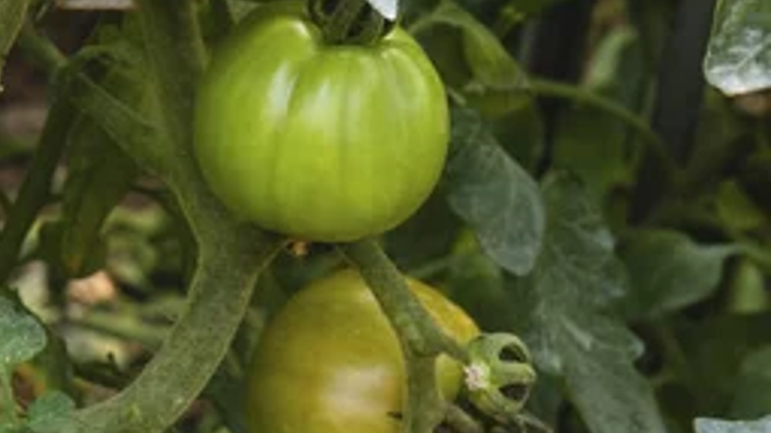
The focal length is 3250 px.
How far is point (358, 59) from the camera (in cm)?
83.1
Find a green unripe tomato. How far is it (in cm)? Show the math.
Pixel: (318, 128)
Edge pixels: (198, 95), (442, 161)
Span in pixels = √((442 − 198)² + (161 − 95)²) = 253 px
Physical span ≈ 6.5 cm
Depth = focal length × physical span ÷ span in pixels = 3250 × 6.5 ÷ 253 = 83.5 cm
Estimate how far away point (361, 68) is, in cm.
83.0
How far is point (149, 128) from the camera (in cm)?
90.2
